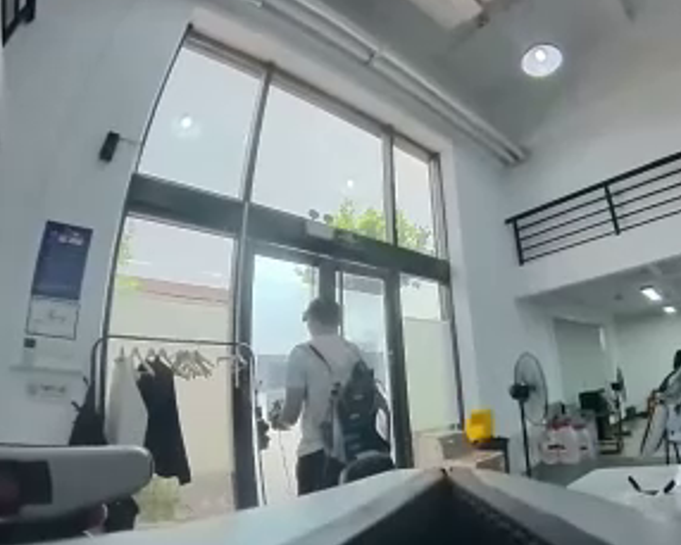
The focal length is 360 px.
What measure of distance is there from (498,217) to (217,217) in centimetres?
376.9

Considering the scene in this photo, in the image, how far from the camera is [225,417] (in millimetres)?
2530

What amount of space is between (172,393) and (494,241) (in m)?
4.184

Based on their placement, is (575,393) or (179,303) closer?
(179,303)

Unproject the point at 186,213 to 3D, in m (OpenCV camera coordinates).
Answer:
(-1.204, -0.460, 2.856)

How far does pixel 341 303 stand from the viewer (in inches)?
135.61

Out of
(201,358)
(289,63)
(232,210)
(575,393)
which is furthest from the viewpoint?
(575,393)

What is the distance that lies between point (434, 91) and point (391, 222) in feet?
5.727

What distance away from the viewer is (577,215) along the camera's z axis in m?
4.028

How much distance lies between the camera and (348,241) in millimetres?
3571

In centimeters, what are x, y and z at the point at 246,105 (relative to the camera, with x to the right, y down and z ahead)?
(-96.0, -159.2, 344.9)

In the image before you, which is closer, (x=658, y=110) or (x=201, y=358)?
(x=201, y=358)

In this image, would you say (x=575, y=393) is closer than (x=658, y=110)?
No

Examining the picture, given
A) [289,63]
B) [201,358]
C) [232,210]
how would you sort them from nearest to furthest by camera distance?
[201,358], [232,210], [289,63]

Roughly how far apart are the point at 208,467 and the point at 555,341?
5047mm

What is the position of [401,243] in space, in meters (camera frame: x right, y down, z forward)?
(0.695, -0.340, 4.164)

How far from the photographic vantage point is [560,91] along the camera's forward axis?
4472mm

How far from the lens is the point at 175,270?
2751mm

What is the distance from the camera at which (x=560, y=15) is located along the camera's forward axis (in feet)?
12.098

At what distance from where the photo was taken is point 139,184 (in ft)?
8.880

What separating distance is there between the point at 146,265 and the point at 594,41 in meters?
6.092

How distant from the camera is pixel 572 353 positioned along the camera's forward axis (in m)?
5.118

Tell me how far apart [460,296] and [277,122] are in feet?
9.200
